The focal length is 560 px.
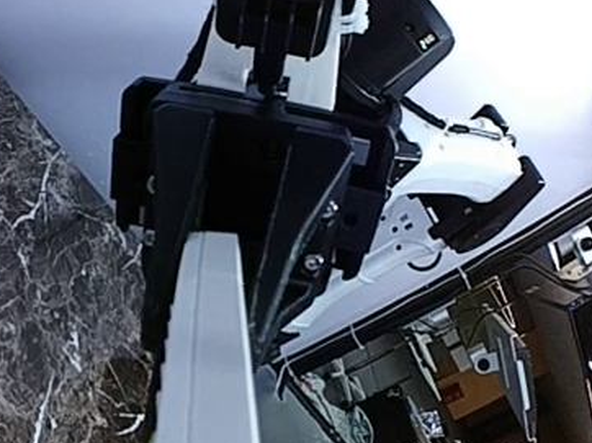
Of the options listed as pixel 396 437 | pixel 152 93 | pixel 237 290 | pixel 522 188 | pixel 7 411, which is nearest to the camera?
pixel 237 290

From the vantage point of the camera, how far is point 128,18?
2.184 feet

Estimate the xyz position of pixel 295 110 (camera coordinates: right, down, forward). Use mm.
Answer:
(0, -40, 203)

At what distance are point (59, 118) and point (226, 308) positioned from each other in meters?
0.682

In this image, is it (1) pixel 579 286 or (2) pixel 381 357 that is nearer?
(1) pixel 579 286

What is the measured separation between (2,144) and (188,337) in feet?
1.772

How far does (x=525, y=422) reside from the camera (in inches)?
32.70

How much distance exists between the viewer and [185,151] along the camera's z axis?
16.9 cm

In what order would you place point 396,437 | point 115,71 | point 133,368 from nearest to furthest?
point 133,368 → point 115,71 → point 396,437

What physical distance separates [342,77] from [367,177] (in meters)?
0.063

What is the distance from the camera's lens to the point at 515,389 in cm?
86.2

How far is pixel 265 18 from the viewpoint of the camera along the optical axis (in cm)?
16.1

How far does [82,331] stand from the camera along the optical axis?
509mm

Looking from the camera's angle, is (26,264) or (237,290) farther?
(26,264)

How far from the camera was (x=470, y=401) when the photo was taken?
4.493m

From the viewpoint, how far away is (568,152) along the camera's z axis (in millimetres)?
800

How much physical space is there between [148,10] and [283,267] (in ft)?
1.998

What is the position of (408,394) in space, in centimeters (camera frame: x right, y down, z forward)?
(84.8, 124.8, 394.5)

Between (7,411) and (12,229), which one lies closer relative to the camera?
(7,411)

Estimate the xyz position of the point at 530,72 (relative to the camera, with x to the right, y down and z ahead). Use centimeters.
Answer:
(34.0, -21.0, 74.1)

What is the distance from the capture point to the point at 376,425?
12.314ft

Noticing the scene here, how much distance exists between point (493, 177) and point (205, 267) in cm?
38.6

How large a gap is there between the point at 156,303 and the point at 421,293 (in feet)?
2.618
